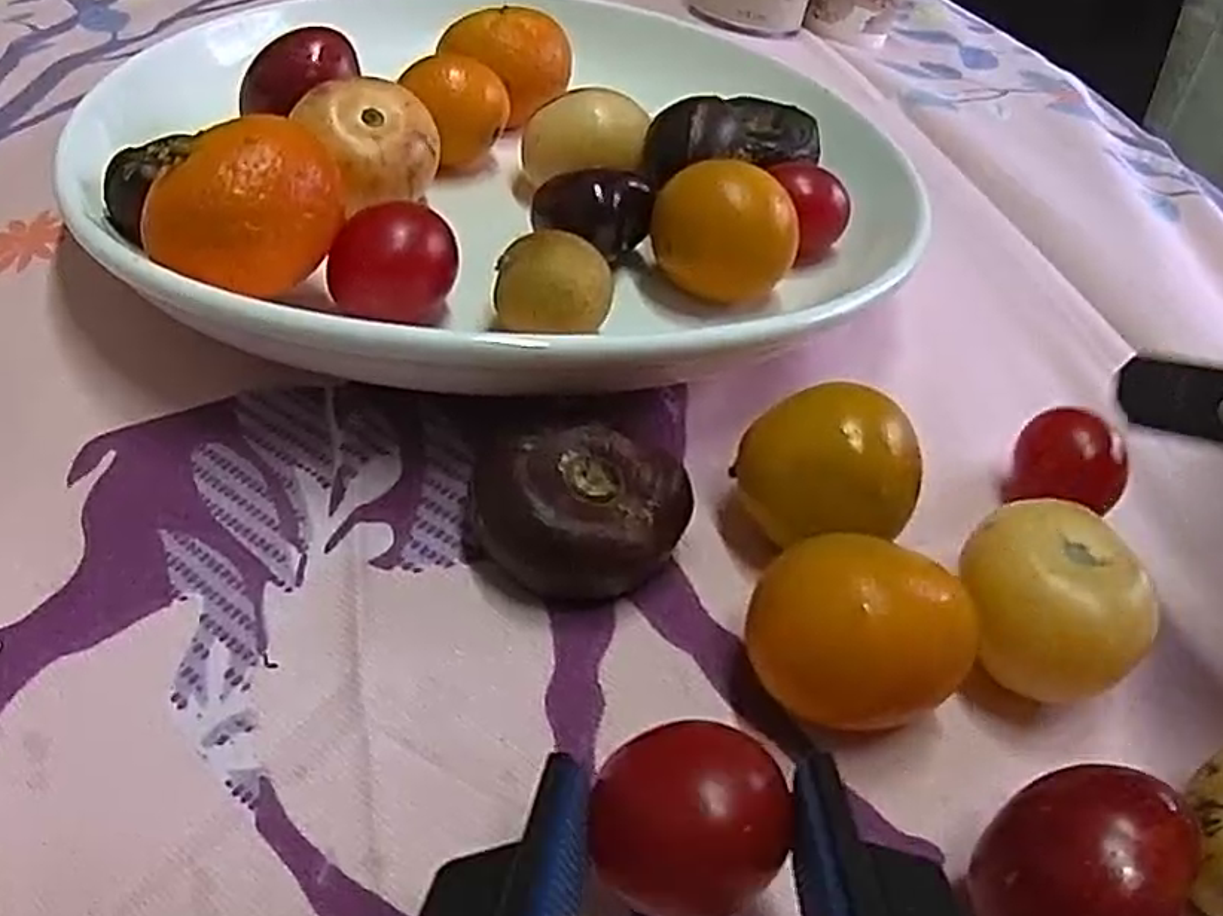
Sweeping across the picture rightward, which of the red apple-like fruit at column 1083, row 875 or the dark purple fruit at column 582, row 507 gets touched first?
=> the dark purple fruit
Seen from the camera, which direction should I sweep my arm to get from the small red tomato at column 694, row 820 over to the pale yellow fruit at column 1061, row 597: right or left?
=> right
If you spun the picture half a turn, which of the dark purple fruit at column 582, row 507 or the red apple-like fruit at column 1083, row 875 would sit higher in the frame?
=> the red apple-like fruit
Should the camera pan right to bring the pale yellow fruit at column 1061, row 597 to the centre of the shot?
=> yes
Leaving out the nearer of the small red tomato at column 694, row 820 and the dark purple fruit at column 582, row 507 to the camera, is the dark purple fruit at column 582, row 507 the one left?
=> yes
